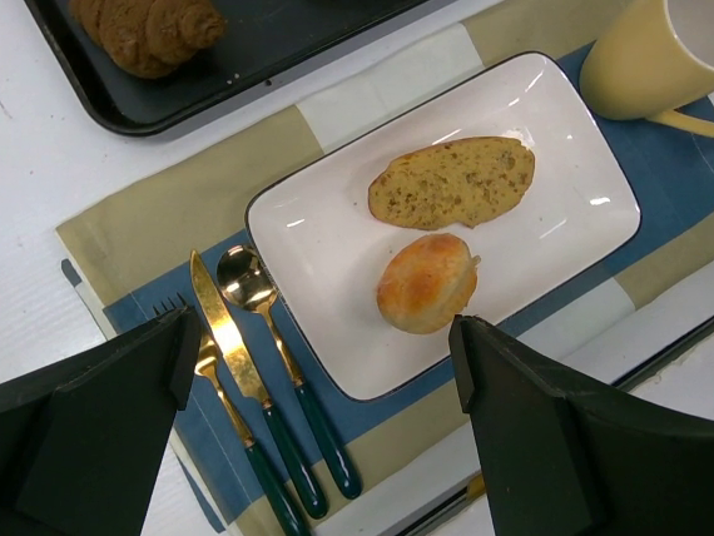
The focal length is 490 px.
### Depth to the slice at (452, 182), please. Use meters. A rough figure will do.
0.32 m

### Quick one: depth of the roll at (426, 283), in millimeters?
291 mm

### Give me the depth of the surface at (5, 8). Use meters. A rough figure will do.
0.33 m

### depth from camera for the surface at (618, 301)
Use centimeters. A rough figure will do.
36 cm

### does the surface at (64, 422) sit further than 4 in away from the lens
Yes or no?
no

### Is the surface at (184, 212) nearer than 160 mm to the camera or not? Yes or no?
no

